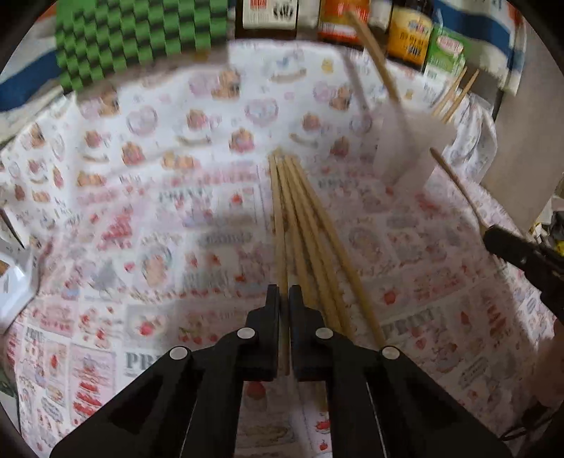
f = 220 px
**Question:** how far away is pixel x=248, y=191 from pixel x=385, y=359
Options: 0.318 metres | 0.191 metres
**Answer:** 0.191 metres

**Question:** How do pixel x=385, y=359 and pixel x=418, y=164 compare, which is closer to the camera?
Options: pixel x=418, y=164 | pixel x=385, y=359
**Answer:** pixel x=385, y=359

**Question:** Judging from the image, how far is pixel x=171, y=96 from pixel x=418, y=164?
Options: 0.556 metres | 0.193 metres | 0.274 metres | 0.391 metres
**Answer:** 0.274 metres

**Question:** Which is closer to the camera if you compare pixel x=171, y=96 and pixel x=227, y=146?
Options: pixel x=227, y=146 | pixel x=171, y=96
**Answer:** pixel x=171, y=96

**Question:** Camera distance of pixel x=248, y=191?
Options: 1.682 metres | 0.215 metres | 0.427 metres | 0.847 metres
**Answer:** 0.215 metres

